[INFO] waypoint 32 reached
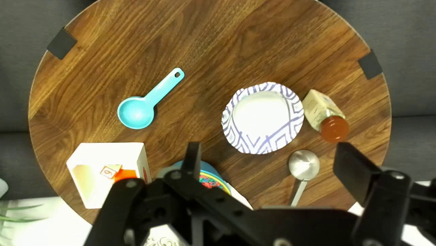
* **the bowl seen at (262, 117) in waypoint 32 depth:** 48.5 centimetres
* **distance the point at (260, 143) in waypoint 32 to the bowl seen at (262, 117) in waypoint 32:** 5.2 centimetres
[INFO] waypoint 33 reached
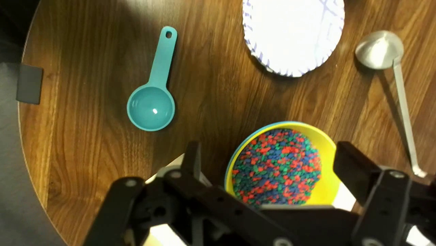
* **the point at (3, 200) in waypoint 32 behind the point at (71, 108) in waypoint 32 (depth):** 87.0 centimetres
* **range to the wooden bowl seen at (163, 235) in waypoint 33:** 40.2 centimetres
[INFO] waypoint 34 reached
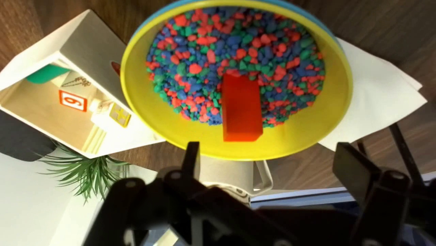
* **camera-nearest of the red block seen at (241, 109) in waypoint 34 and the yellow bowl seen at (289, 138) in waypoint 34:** the red block
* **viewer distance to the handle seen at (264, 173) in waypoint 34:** 32.4 centimetres
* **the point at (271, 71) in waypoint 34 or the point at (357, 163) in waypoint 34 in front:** the point at (357, 163) in waypoint 34
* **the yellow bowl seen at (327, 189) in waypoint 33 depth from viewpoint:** 39.0 centimetres
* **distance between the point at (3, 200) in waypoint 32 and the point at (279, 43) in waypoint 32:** 167.0 centimetres
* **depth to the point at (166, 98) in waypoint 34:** 24.3 centimetres
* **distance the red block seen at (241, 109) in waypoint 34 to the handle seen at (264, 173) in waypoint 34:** 14.8 centimetres
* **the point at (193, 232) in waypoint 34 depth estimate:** 9.8 centimetres
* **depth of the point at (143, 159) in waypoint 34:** 46.3 centimetres
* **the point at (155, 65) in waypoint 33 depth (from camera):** 33.7 centimetres
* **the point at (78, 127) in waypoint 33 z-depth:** 35.7 centimetres
